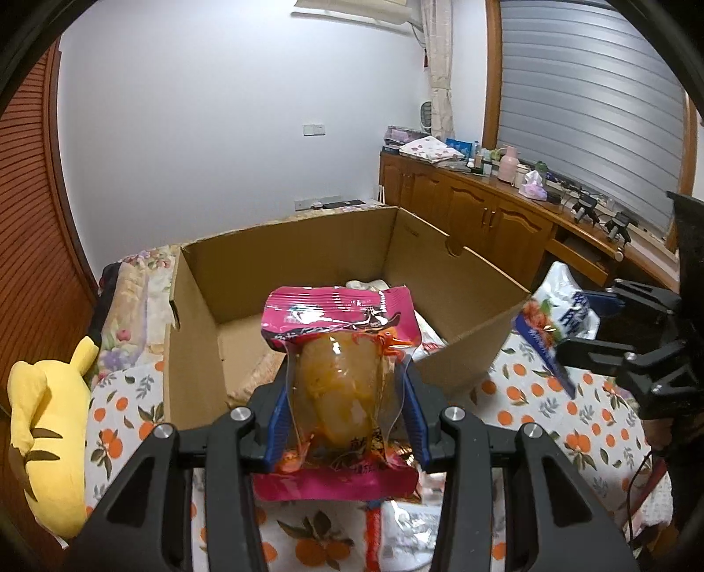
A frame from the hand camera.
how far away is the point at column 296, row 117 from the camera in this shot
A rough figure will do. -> I'd say 162 centimetres.
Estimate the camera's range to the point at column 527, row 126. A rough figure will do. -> About 125 centimetres.
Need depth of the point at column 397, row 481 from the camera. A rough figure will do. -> It's 9 centimetres away.
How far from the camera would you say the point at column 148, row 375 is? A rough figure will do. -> 26 centimetres from the camera.
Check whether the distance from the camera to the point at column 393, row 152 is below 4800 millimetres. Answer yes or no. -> yes
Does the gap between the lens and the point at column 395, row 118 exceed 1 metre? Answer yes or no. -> yes
